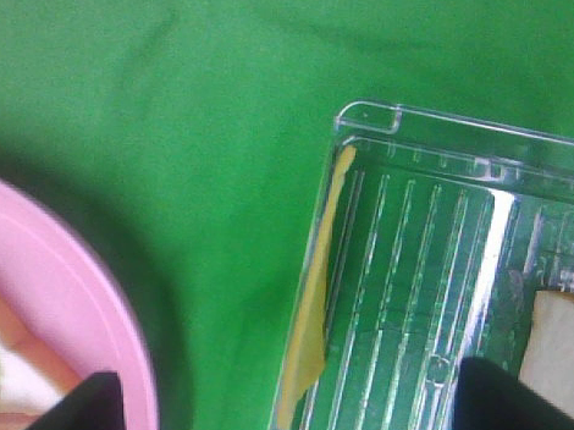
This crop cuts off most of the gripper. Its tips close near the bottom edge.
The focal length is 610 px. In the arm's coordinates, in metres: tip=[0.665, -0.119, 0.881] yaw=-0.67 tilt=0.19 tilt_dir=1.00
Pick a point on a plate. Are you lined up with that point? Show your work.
Plate: at (64, 291)
Spot straight below the gripper: (278, 268)
Error right in the image ~ -0.085 m
Error up in the image ~ -0.009 m
Image right, in the arm's axes = (cos(yaw), sin(yaw)) = (cos(-0.67), sin(-0.67)) = (0.784, -0.621)
Image up, in the arm's axes = (-sin(yaw), cos(yaw)) = (0.621, 0.784)
Move = error right * image right + error up * image up = -0.085 * (0.784, -0.621) + (-0.009) * (0.621, 0.784) = (-0.072, 0.046) m
New position = tip + move = (0.665, -0.119) + (-0.072, 0.046) = (0.593, -0.073) m
Distance to move = sqrt((-0.072)**2 + 0.046**2) = 0.085 m
Lined up (within 0.02 m)? 0.085 >= 0.02, so no
